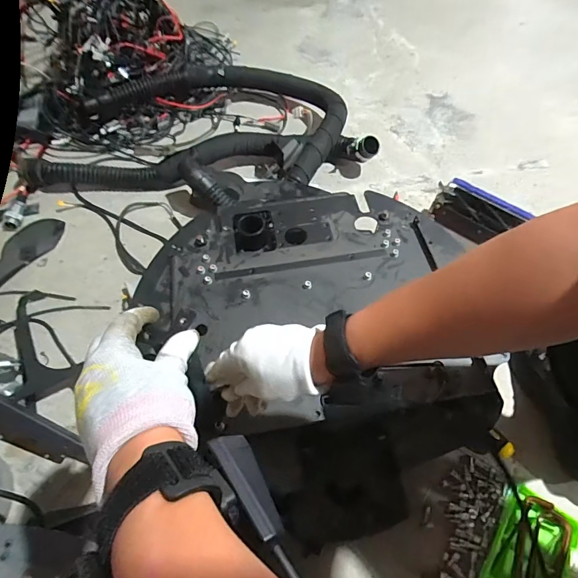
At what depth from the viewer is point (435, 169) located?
3.154 feet

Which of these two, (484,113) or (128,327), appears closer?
(128,327)

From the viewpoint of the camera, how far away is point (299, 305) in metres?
0.631

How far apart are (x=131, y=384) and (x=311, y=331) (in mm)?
184

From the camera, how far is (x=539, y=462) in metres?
0.626

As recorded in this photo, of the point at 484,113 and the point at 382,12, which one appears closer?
the point at 484,113

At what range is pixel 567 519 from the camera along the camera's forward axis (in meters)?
0.571

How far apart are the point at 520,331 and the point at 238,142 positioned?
766 millimetres

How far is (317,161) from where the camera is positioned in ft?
2.802

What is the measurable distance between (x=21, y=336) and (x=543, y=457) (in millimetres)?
880

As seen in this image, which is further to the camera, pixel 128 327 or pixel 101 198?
pixel 101 198

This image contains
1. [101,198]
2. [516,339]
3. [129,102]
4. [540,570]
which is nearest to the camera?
[516,339]

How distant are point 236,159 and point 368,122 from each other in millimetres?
368

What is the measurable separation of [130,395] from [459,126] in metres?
1.093

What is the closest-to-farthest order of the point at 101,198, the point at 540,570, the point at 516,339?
the point at 516,339 < the point at 540,570 < the point at 101,198

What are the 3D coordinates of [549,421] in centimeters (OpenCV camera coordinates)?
(41.2, 20.9, 63.5)

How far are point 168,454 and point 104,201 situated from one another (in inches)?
31.20

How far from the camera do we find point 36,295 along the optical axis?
732mm

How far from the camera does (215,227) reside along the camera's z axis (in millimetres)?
723

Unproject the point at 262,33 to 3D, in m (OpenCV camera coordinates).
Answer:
(-0.083, -0.789, 1.240)

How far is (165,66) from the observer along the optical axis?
103.6cm

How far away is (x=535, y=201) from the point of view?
3.062 ft

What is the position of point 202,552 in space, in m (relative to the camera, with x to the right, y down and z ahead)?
(-0.036, 0.108, 0.165)
